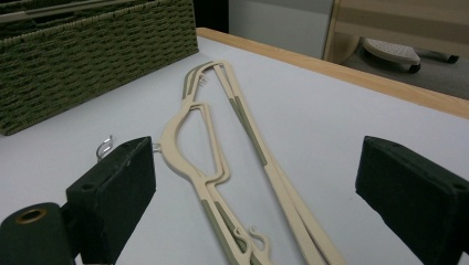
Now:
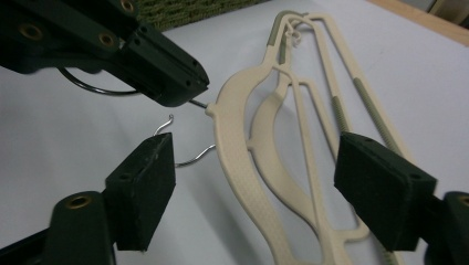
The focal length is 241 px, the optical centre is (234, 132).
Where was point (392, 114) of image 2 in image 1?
[251, 114]
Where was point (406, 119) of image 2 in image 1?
[260, 115]
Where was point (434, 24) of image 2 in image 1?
[291, 57]
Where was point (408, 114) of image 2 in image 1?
[261, 112]
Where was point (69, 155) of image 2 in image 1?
[40, 181]
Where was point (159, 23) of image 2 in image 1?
[98, 89]
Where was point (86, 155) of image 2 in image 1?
[52, 178]
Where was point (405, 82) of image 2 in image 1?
[262, 95]
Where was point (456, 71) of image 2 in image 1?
[293, 83]
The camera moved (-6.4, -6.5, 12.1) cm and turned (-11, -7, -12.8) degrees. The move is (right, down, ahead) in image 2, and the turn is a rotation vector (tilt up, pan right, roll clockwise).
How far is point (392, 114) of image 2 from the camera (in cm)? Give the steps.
Match in image 1: (251, 114)
Lens distortion: small
Corrected for the turn = (251, 114) rotated by (11, 7, 12.8) degrees = (291, 74)
Parallax in x = 291 − 392 = -101 px
Pixels from centre = 291 − 234 = 57 px
Depth = (focal length × move right − pixels from centre × move ahead) / parallax = (241 × (-6.4) − 57 × 12.1) / (-101) = (-1542.4 − 689.7) / (-101) = -2232.1 / (-101) = 22.1 cm
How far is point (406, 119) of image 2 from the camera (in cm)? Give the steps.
Match in image 1: (260, 115)
Lens distortion: small
Corrected for the turn = (260, 115) rotated by (11, 7, 12.8) degrees = (300, 77)
Parallax in x = 300 − 406 = -106 px
Pixels from centre = 300 − 234 = 66 px
Depth = (focal length × move right − pixels from centre × move ahead) / parallax = (241 × (-6.4) − 66 × 12.1) / (-106) = (-1542.4 − 798.6) / (-106) = -2341 / (-106) = 22.1 cm
